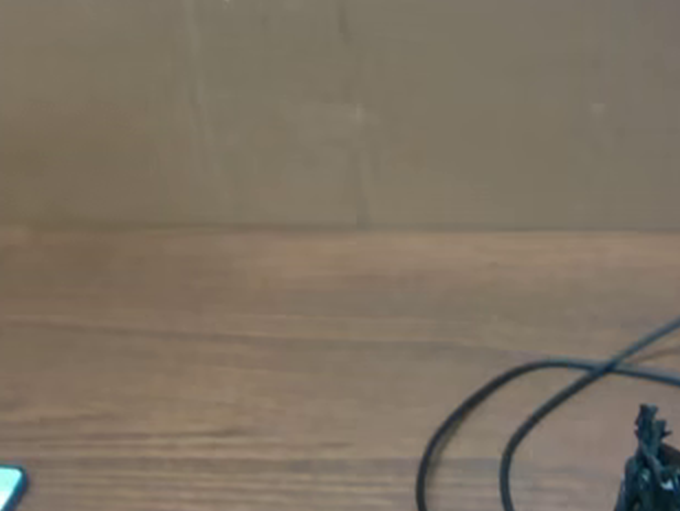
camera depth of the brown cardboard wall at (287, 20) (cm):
58.6
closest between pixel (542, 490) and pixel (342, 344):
pixel (542, 490)
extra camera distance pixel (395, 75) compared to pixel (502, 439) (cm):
14.7
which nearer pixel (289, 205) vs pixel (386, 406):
pixel (386, 406)
